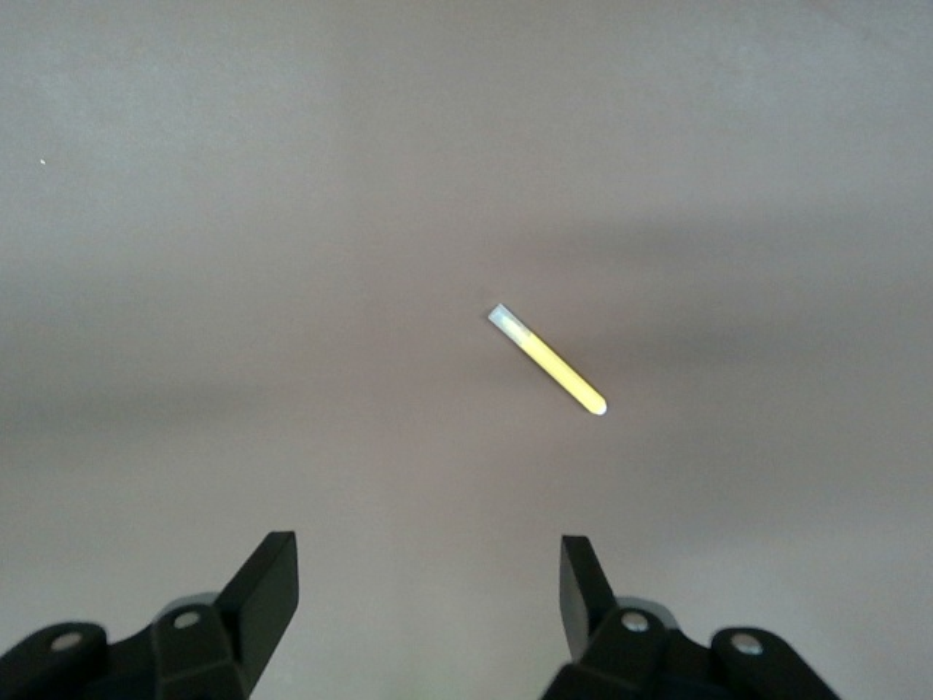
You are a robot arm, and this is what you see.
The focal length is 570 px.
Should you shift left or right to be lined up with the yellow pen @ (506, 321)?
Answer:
Right.
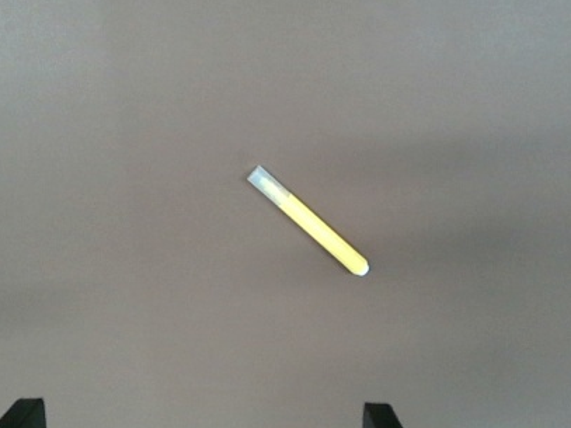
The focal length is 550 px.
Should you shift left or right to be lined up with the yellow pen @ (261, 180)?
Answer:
Right.
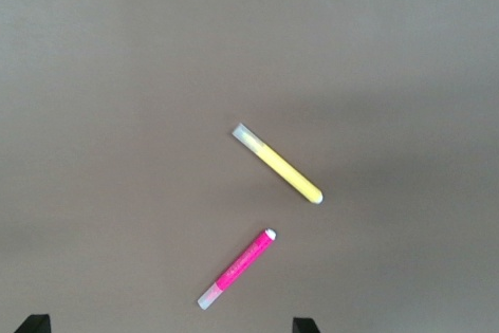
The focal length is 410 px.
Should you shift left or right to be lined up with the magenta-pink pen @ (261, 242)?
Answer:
Right.
